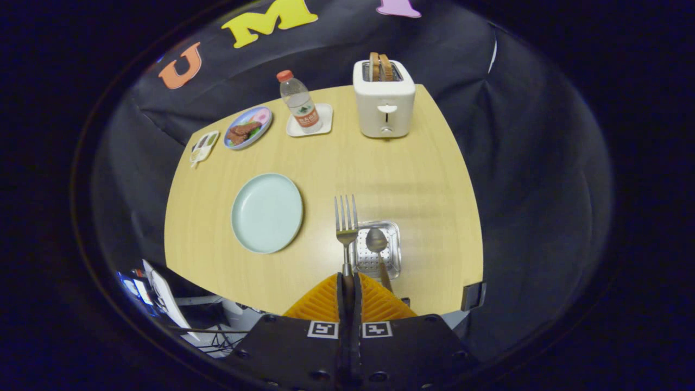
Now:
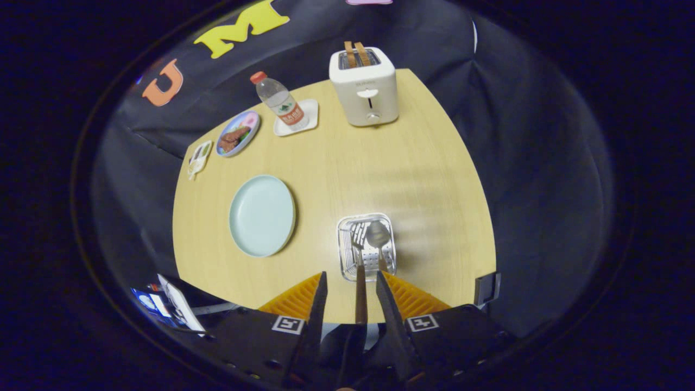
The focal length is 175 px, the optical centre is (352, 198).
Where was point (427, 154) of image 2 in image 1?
[431, 170]
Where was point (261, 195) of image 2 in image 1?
[268, 192]
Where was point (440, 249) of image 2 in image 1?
[434, 257]
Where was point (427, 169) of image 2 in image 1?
[430, 184]
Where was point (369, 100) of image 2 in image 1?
[387, 114]
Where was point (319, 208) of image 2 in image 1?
[326, 211]
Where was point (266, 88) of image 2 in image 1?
[289, 88]
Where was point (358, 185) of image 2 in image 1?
[365, 193]
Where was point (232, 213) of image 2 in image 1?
[235, 207]
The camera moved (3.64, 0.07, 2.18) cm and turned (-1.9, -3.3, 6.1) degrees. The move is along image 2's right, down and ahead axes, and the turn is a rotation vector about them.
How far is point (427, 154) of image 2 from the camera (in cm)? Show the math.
In image 1: (431, 170)
Lens distortion: too large to triangulate
Depth by eye ~ 35.2 cm
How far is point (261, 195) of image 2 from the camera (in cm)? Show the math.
In image 1: (268, 192)
Lens distortion: too large to triangulate
Depth by eye ~ 39.4 cm
